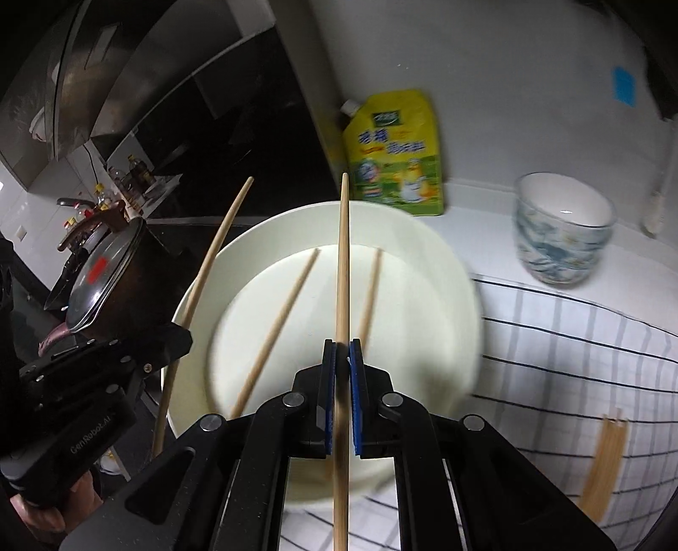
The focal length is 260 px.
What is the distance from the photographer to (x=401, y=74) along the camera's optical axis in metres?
0.23

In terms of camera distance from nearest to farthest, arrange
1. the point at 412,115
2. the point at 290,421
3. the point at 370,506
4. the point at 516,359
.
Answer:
the point at 290,421 < the point at 370,506 < the point at 516,359 < the point at 412,115

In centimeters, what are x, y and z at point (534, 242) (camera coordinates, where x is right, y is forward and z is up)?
(18.7, 19.8, 4.5)

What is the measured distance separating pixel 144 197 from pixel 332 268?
1.17 meters

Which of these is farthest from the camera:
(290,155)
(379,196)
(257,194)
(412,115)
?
(257,194)

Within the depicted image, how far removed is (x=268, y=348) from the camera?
258 millimetres

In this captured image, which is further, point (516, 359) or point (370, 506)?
point (516, 359)

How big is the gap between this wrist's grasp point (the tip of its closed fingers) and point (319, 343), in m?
0.12

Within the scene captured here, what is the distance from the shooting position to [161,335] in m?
0.12

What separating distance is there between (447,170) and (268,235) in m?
0.26

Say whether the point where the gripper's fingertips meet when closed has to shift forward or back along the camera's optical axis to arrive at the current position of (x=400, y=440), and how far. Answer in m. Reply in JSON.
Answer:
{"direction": "back", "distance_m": 0.065}

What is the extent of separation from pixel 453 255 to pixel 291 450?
18.1cm

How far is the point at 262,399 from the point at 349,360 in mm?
154

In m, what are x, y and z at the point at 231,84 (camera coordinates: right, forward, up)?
(-0.138, 0.232, 0.259)

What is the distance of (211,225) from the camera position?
52.1 cm

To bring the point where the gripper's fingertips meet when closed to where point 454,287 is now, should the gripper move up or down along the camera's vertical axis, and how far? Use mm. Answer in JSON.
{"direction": "up", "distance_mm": 38}

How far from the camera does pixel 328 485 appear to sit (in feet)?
0.52

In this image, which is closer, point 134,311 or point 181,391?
point 181,391

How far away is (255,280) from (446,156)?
0.991 feet

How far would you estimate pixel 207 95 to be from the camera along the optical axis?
0.26 metres

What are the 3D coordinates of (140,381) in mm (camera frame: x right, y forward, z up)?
(-101, 97, -47)

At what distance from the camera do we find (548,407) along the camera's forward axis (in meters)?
0.16

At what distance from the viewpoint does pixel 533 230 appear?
0.631ft

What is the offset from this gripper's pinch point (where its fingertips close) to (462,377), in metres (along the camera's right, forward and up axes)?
(0.080, 0.025, -0.022)

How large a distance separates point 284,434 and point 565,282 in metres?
0.29

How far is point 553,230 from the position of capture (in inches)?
6.62

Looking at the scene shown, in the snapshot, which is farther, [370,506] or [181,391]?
[181,391]
